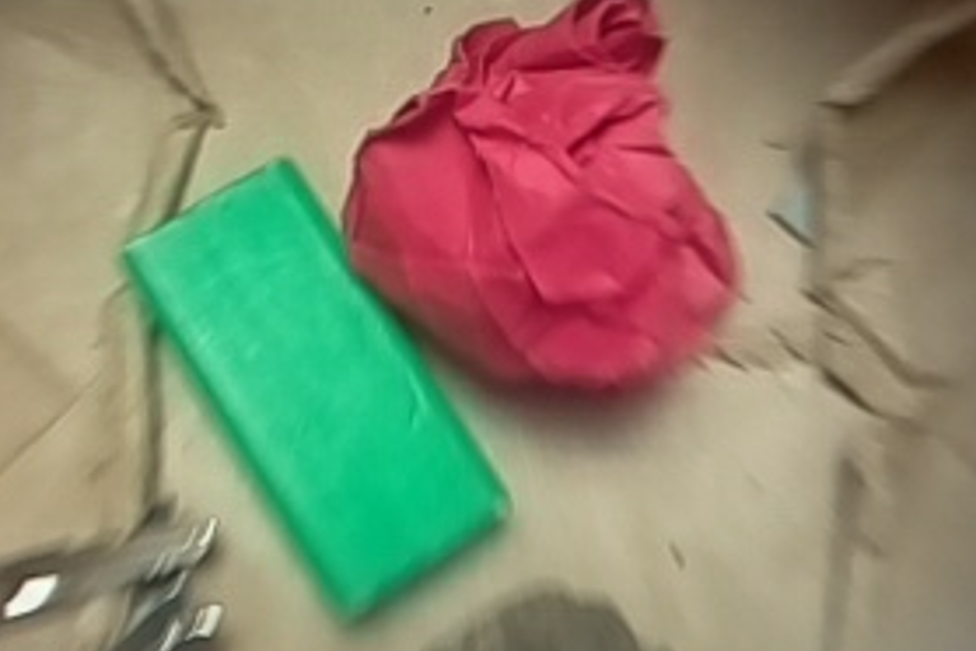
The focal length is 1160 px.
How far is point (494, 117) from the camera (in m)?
0.14
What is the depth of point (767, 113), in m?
0.18
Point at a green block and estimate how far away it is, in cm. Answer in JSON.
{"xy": [323, 393], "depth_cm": 16.2}
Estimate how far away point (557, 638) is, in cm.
15.3
